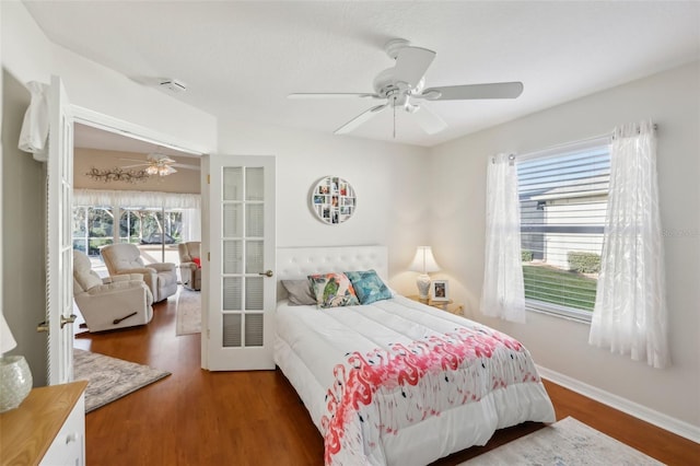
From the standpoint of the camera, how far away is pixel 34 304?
5.91 ft

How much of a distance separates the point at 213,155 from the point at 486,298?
323cm

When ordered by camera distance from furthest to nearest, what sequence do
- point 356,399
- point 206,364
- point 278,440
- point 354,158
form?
point 354,158 → point 206,364 → point 278,440 → point 356,399

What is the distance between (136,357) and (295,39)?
3547mm

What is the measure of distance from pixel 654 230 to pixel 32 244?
4003 millimetres

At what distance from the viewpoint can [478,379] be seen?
2.02 meters

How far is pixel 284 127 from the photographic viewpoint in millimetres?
3672

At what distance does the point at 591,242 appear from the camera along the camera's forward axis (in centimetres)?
283

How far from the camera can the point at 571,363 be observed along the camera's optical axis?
289 centimetres

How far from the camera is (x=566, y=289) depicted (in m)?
3.03

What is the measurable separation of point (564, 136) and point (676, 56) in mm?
879

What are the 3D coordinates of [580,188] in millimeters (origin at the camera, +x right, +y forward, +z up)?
(2082, 2912, 401)

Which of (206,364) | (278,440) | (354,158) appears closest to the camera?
(278,440)

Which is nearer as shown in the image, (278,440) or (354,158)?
(278,440)

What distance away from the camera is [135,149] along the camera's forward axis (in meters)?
5.99

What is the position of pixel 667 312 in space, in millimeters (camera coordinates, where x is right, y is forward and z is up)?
(2262, 2293, -565)

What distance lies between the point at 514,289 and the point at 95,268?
7544mm

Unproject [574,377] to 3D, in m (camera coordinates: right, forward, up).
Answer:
(2.00, 2.87, -1.29)

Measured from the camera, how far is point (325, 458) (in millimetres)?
1826

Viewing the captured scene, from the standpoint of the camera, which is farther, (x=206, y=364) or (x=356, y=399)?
(x=206, y=364)

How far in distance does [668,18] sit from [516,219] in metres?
1.88

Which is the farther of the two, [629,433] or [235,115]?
[235,115]

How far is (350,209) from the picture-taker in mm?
4035
